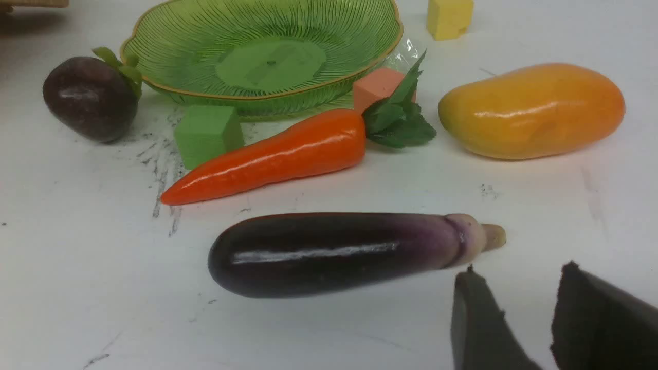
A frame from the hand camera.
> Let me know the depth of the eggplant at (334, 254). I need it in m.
~0.237 m.
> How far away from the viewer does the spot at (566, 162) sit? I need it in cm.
~32.9 cm.
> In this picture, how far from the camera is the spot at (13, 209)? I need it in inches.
~12.7 in.
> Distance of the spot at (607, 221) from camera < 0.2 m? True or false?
False.
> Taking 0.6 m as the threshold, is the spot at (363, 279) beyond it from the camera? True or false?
False.
